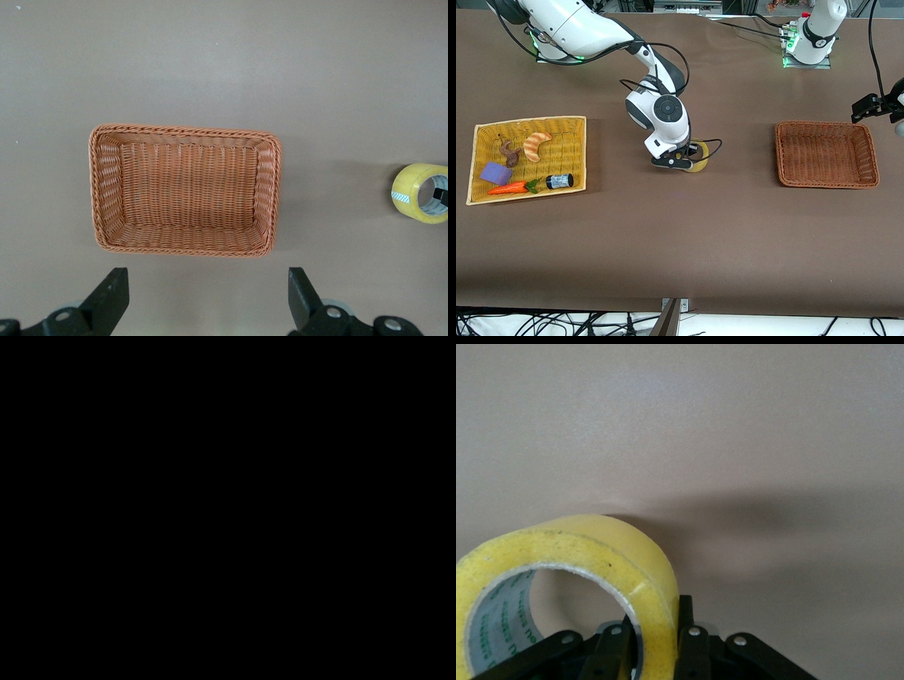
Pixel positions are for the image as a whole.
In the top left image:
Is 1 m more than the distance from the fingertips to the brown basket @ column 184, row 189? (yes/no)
yes
